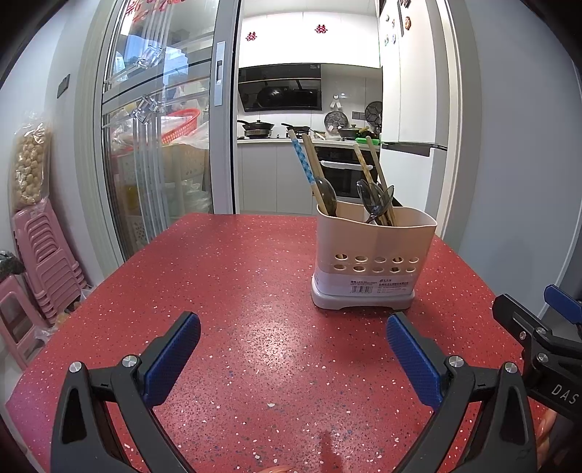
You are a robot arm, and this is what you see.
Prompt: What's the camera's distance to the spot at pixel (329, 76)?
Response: 1881 mm from the camera.

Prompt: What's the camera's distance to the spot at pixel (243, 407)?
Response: 168 mm from the camera.

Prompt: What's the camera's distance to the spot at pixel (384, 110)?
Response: 1159 mm from the camera.

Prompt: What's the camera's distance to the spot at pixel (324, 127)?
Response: 2176 mm from the camera.

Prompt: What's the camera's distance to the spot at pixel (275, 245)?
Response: 469 mm from the camera.

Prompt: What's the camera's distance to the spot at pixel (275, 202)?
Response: 2161 mm from the camera.

